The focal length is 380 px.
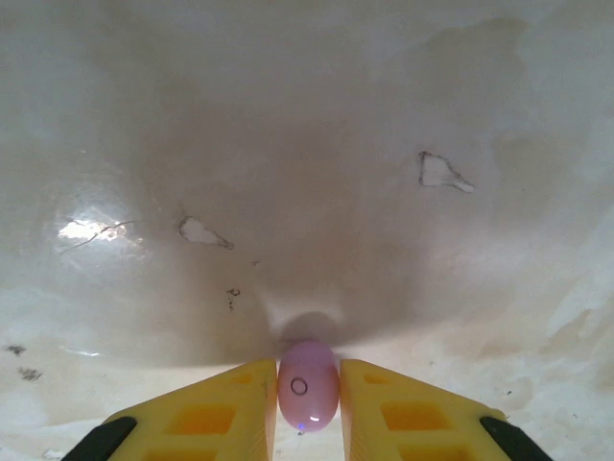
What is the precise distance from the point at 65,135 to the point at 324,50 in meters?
0.048

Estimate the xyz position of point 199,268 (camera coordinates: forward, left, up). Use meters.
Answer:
(0.082, 0.024, -0.007)

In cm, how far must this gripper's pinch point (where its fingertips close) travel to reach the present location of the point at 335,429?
3.8

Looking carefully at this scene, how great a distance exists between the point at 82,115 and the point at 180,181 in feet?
0.064

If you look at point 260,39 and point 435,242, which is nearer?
point 260,39

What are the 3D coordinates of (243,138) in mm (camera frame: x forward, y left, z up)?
(71, 12, 18)

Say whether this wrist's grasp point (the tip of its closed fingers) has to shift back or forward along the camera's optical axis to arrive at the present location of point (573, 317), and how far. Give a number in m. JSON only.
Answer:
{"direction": "forward", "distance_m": 0.019}

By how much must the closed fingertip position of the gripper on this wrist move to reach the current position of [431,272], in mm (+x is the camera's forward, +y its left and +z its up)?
(1, -30, 26)

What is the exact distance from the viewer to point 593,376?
130mm

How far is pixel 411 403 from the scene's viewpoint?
7.0 centimetres

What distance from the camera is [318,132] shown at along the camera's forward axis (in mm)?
72

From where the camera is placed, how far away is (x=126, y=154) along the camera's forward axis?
68 mm

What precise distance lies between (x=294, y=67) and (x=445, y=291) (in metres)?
0.067

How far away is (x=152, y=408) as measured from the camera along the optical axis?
6.7 cm

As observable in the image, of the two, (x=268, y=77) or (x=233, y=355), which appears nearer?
(x=268, y=77)

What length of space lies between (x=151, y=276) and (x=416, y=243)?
0.199 feet

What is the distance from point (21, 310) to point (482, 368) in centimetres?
12.4

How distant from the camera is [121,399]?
9.7 cm

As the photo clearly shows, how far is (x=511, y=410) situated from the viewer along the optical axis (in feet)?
0.432

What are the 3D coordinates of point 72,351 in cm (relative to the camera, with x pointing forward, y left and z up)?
(8.7, 5.5, -2.7)

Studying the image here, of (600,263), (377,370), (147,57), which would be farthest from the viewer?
(600,263)

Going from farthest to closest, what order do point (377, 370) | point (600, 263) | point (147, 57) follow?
point (600, 263) → point (377, 370) → point (147, 57)

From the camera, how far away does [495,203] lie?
3.45 inches

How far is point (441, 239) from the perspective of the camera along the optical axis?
0.090m

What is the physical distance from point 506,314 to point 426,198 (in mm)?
49

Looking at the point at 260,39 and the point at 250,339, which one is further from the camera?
the point at 250,339

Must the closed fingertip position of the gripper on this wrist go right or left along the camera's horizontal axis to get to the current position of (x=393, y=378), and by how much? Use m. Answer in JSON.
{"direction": "right", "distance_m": 0.017}
